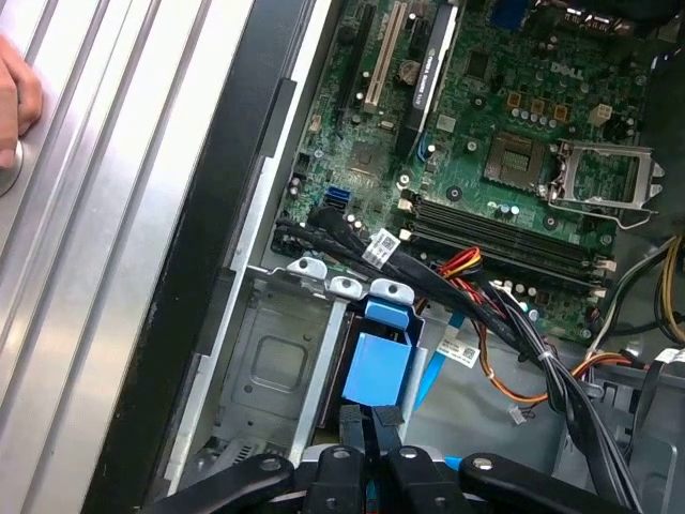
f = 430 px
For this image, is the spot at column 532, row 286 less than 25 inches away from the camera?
Yes

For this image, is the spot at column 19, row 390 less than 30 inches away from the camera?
Yes

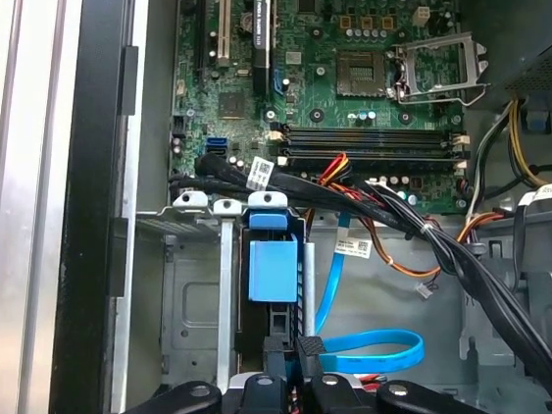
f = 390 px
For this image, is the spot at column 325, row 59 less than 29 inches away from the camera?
Yes

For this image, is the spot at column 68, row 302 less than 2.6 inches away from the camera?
No

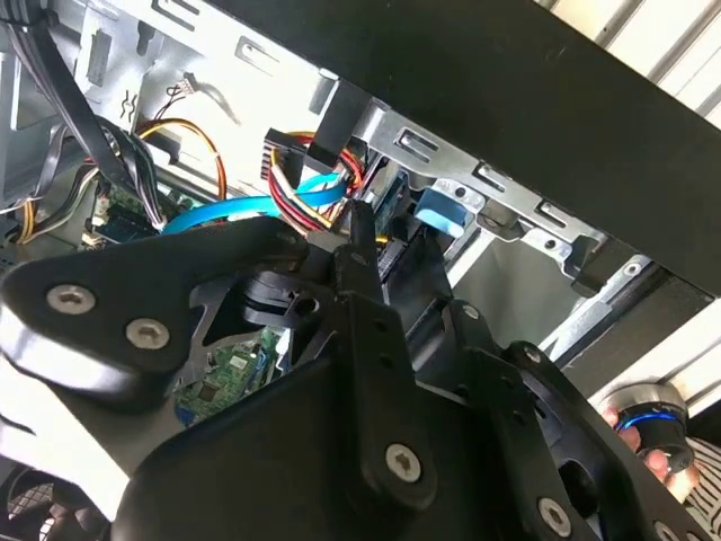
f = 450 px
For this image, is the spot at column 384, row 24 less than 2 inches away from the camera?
No

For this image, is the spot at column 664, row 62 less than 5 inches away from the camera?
No

